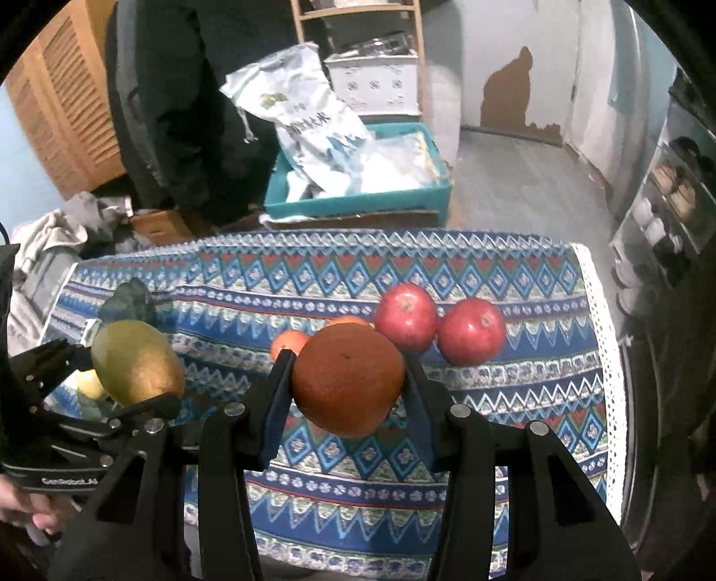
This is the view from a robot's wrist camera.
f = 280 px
Between the surface at x=146, y=226 and the surface at x=540, y=296, what's closest to the camera? Reply in plain English.

Pretty sure it's the surface at x=540, y=296.

Between the surface at x=283, y=207 and the surface at x=474, y=321, what's closest to the camera? Reply in plain English.

Pretty sure it's the surface at x=474, y=321.

Between the surface at x=361, y=511 and the surface at x=266, y=391, what's closest to the camera? Reply in plain English.

Pretty sure it's the surface at x=266, y=391.

What distance separates the surface at x=562, y=212 from the camera? Reply in plain English.

The depth is 0.853 metres.

Measure the surface at x=146, y=226 to the surface at x=474, y=321, straight line. Reply in plain English.

Around 1.160 metres.

